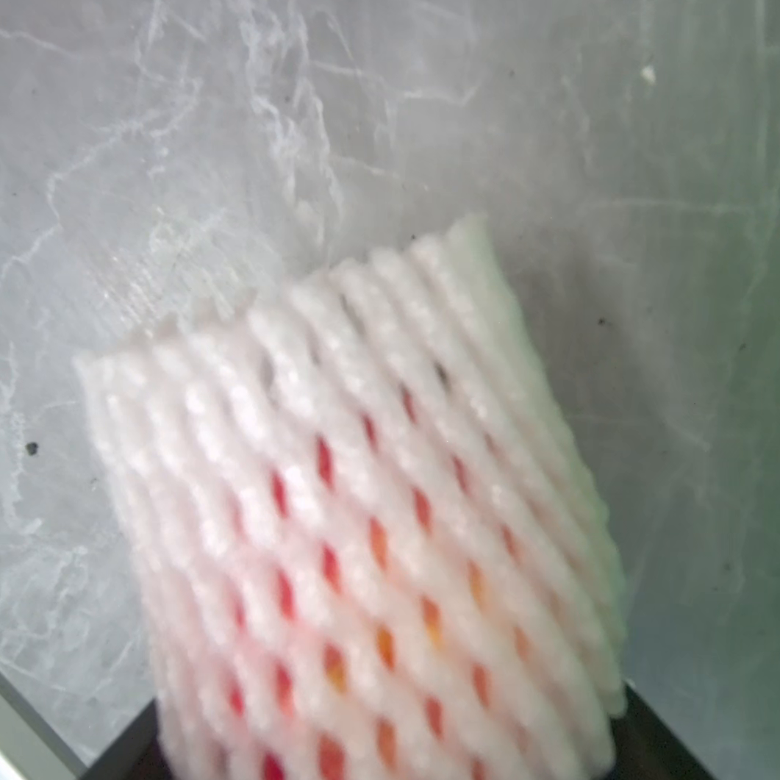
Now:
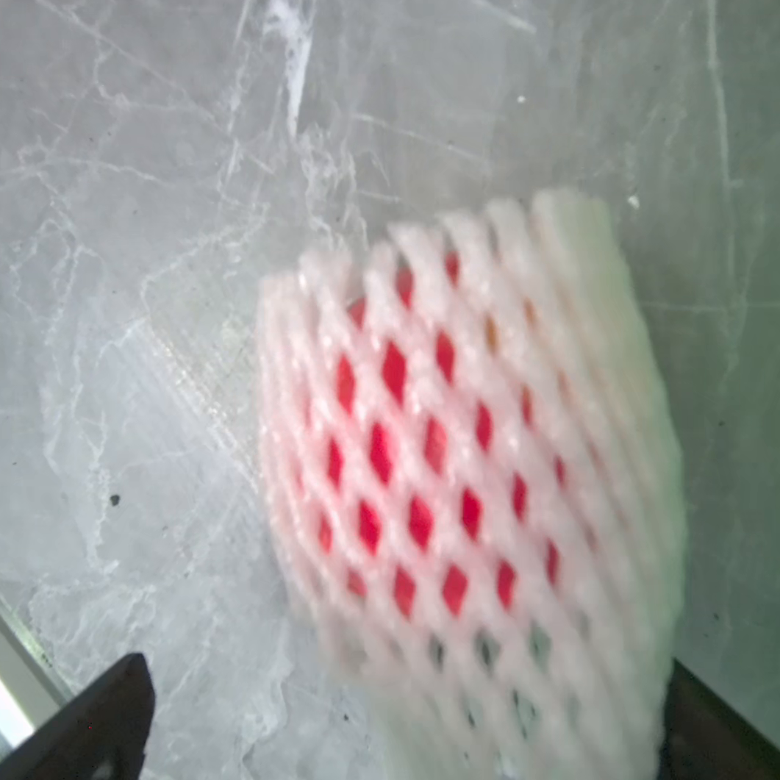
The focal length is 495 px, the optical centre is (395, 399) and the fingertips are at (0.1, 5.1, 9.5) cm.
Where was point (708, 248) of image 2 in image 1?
[735, 133]
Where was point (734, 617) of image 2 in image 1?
[748, 568]
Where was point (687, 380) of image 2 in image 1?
[705, 296]
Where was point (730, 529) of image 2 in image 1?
[747, 469]
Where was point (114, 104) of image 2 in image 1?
out of view
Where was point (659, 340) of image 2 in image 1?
[673, 248]
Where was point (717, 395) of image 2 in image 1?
[739, 313]
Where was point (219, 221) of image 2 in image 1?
[140, 103]
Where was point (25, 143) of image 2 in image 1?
out of view
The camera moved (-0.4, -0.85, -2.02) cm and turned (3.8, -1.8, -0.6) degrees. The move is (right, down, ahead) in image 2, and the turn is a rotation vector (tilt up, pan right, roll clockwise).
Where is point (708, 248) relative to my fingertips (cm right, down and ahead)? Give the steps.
Same point in image 1: (735, 133)
Lens distortion: small
Without the rotation = (735, 133) rotated by (-3.8, 1.8, 0.6) degrees = (749, 172)
Parallax in y = 172 - 248 = -76 px
Pixels from centre = 172 - 399 = -227 px
Depth = (focal length · move down - pixels from centre · move ahead) / parallax = (495 · (-0.85) - (-227) · (-2.02)) / (-76) = (-420.75 - 458.54) / (-76) = -879.29 / (-76) = 11.6 cm
Right of the camera ≈ 7.3 cm
Down from the camera ≈ -3.3 cm
Offset = (right, down, depth) - fingertips = (7.3, -3.3, 11.6) - (0.1, 5.1, 9.5) = (7.2, -8.4, 2.1) cm
Between the fingers? no
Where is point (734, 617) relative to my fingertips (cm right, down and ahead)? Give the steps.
Same point in image 1: (748, 568)
Lens distortion: small
Without the rotation = (748, 568) rotated by (-3.8, 1.8, 0.6) degrees = (780, 614)
Parallax in x = 780 - 734 = 46 px
Pixels from centre = 780 - 395 = 385 px
Depth = (focal length · move right - pixels from centre · move ahead) / parallax = (495 · (-0.4) - 385 · (-2.02)) / 46 = (-198 - (-777.7)) / 46 = 579.7 / 46 = 12.6 cm
Right of the camera ≈ 8.7 cm
Down from the camera ≈ 5.2 cm
Offset = (right, down, depth) - fingertips = (8.7, 5.2, 12.6) - (0.1, 5.1, 9.5) = (8.6, 0.1, 3.1) cm
Between the fingers? no
